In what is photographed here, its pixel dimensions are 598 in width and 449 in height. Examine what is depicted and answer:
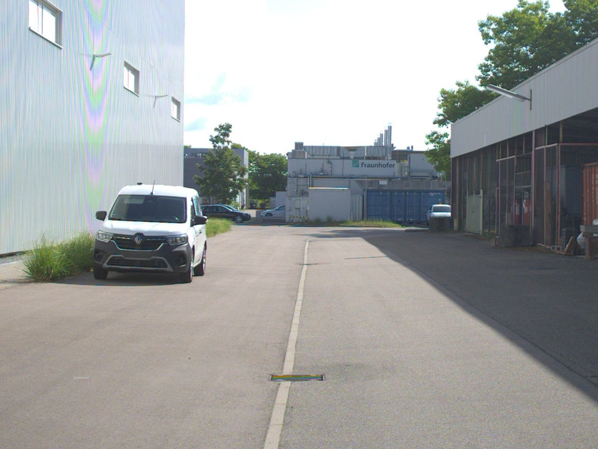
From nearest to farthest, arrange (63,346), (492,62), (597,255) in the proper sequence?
(63,346) < (597,255) < (492,62)

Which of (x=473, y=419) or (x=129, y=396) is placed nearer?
(x=473, y=419)

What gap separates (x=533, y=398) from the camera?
34.2 feet

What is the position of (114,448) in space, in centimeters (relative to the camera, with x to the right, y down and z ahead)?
(-117, 140, 838)

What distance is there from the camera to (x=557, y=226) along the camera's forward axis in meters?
42.0

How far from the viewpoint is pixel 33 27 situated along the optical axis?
31673mm

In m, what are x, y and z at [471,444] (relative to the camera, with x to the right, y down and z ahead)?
(1.10, 1.40, 8.41)

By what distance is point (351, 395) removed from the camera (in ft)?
36.0

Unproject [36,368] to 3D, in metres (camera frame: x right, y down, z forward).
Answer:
(-2.37, 1.30, 11.97)

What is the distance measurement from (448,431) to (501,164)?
49.0m

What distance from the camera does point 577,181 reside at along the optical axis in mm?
49296

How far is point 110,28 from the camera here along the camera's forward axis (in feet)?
140

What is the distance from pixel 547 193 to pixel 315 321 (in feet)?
88.6

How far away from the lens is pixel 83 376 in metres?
11.6

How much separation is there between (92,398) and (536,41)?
67263 mm

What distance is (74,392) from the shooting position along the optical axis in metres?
10.6

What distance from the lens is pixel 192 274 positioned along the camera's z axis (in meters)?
24.3

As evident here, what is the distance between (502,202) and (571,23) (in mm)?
21529

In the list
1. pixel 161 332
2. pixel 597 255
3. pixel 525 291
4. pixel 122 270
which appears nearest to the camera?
pixel 161 332

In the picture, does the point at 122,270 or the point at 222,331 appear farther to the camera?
the point at 122,270

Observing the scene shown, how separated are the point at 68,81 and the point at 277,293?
15787mm

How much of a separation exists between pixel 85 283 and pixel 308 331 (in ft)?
25.4

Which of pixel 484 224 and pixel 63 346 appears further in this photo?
pixel 484 224
